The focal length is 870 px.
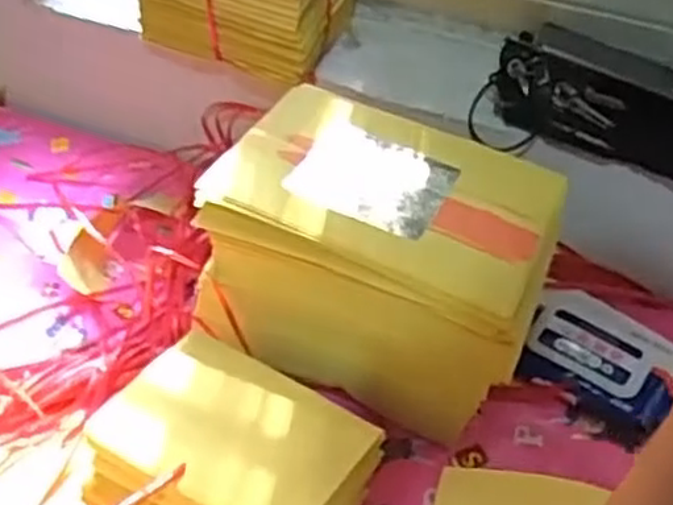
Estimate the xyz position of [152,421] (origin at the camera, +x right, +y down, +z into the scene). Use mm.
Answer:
(-119, 109, 562)

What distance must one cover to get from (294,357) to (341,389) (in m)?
0.045

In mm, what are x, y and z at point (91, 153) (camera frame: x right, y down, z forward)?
(-248, -100, 874)

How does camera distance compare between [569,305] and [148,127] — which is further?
[148,127]

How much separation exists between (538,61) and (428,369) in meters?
0.278

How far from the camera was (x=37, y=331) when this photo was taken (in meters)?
0.743

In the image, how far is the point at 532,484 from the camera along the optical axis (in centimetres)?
56.0

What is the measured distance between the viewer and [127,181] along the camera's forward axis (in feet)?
2.864

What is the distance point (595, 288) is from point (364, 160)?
10.12 inches

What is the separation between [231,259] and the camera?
2.092 feet

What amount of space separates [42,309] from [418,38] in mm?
421

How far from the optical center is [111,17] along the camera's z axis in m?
0.840

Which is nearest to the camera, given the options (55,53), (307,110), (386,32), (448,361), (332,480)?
(332,480)

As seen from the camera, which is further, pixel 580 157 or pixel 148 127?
pixel 148 127

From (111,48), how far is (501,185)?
44.2cm

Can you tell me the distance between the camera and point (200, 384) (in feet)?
1.944

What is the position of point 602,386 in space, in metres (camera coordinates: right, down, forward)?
(0.213, 0.108, 0.697)

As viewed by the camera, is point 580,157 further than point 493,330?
Yes

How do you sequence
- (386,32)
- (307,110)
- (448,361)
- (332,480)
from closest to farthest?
(332,480)
(448,361)
(307,110)
(386,32)

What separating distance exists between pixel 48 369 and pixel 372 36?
422mm

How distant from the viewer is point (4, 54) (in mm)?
959

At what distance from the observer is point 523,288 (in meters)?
0.574

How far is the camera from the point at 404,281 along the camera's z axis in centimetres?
58.2
